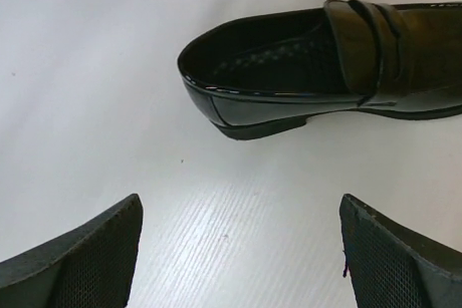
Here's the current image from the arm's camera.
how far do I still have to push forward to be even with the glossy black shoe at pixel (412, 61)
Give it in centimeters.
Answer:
14.8cm
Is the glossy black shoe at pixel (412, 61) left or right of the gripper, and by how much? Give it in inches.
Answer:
4.9in right
